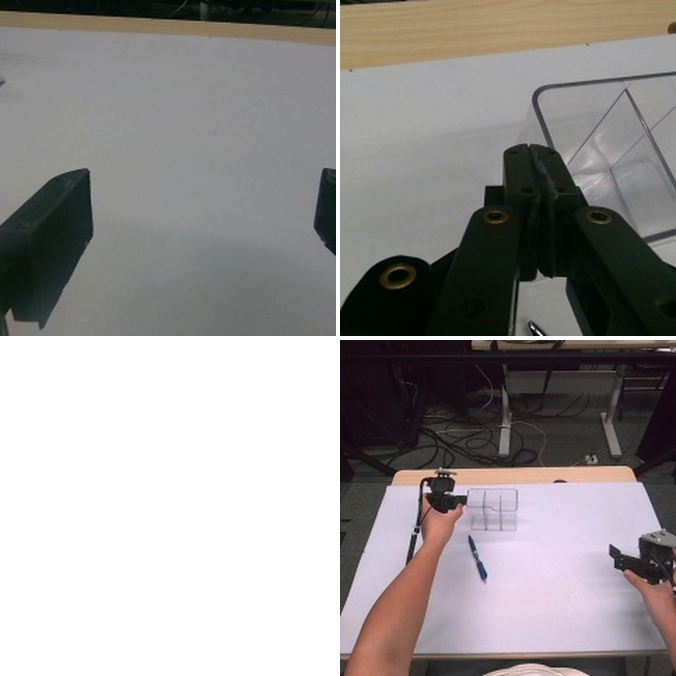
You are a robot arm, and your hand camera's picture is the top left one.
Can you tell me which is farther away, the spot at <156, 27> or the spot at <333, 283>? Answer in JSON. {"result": "spot at <156, 27>"}
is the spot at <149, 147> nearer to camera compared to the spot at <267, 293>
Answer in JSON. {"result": false}
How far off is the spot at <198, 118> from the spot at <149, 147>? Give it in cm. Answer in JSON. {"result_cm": 5.2}
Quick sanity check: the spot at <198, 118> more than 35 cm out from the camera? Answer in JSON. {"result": false}
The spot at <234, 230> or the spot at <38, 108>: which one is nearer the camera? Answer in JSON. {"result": "spot at <234, 230>"}
